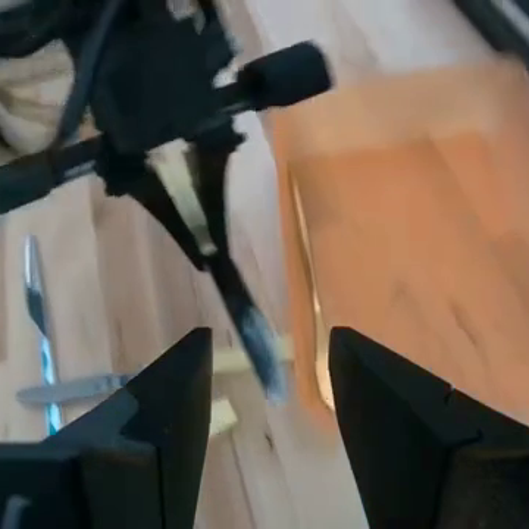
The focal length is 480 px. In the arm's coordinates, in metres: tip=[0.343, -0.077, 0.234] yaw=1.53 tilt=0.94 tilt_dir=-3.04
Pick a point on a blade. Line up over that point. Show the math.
Blade: at (247, 337)
Spot straight below the gripper: (313, 487)
Error right in the image: about -0.023 m
Error up in the image: about 0.058 m
Image right, in the arm's axes = (cos(yaw), sin(yaw)) = (cos(1.53), sin(1.53)) = (0.041, 0.999)
Image up, in the arm's axes = (-sin(yaw), cos(yaw)) = (-0.999, 0.041)
Move = error right * image right + error up * image up = -0.023 * (0.041, 0.999) + 0.058 * (-0.999, 0.041) = (-0.059, -0.021) m
New position = tip + move = (0.343, -0.077) + (-0.059, -0.021) = (0.284, -0.098) m
Length of the move = sqrt((-0.059)^2 + (-0.021)^2) = 0.063 m
Lined up before moving (within 0.02 m)? 0.063 >= 0.02, so no
